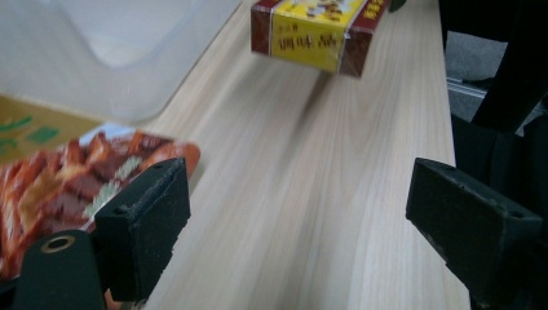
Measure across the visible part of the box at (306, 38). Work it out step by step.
Actual size ≈ 5.6 cm
Edge pixels: (252, 38), (371, 38)
Size in the image = 371 − 252 = 119 px
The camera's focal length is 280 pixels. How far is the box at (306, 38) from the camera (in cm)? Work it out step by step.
Distance from the camera = focal length × actual size ÷ size in the image = 280 × 5.6 ÷ 119 = 13.2 cm
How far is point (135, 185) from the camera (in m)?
0.075
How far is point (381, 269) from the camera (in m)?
0.148
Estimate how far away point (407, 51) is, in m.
0.273
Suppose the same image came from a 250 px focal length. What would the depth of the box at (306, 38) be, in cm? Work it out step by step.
Distance from the camera = focal length × actual size ÷ size in the image = 250 × 5.6 ÷ 119 = 11.8 cm
